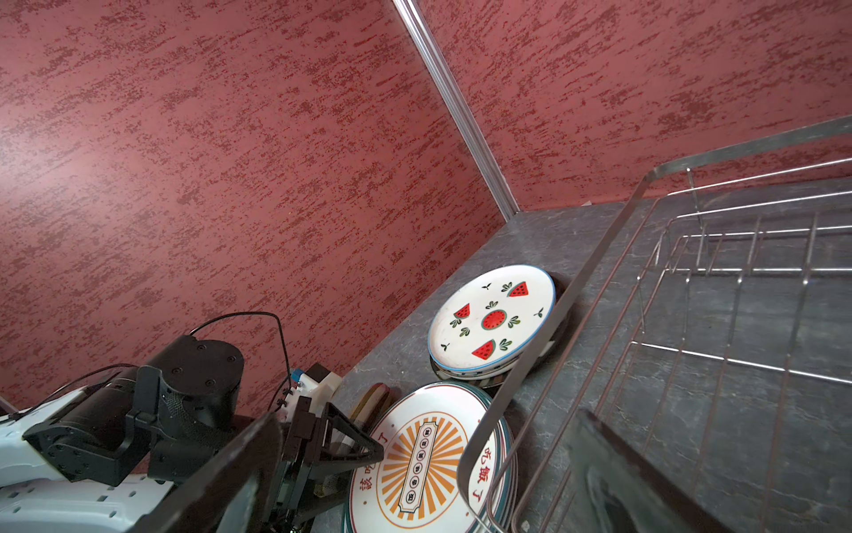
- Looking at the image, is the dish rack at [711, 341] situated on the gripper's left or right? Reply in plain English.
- Right, no doubt.
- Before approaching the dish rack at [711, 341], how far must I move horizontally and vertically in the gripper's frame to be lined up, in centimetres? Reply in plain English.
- Move the gripper 27.7 centimeters right and 10.4 centimeters down.
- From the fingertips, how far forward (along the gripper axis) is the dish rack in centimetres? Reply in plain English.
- 15.4 centimeters ahead.
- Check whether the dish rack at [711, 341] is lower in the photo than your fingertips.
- No.
